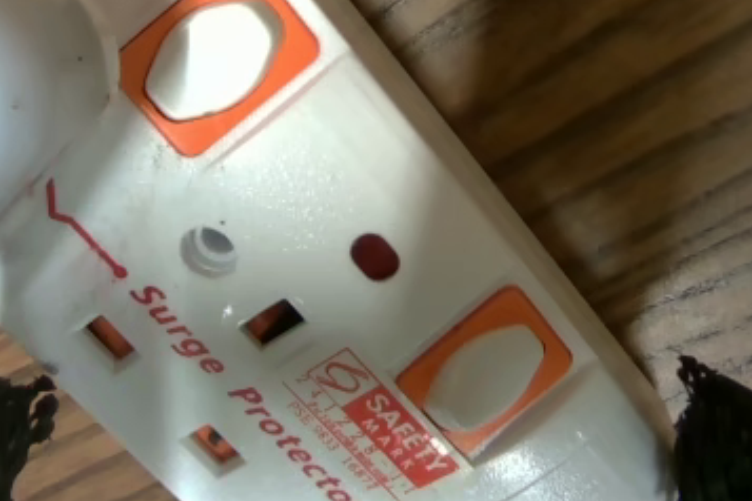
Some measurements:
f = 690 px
Q: How wide is the orange switch seen at (500, 358), so I know how far to open the claw in meters? Round it. Answer in a sentence.
A: The width across the orange switch seen at (500, 358) works out to 0.02 m.
